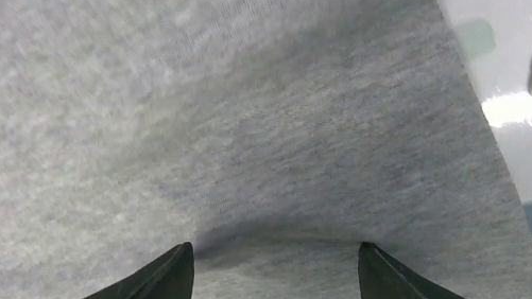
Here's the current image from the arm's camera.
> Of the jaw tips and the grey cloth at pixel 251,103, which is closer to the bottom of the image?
the jaw tips
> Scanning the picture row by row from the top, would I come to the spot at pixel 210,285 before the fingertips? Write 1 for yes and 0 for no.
0
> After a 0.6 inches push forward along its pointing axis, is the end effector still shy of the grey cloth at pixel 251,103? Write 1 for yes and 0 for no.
1
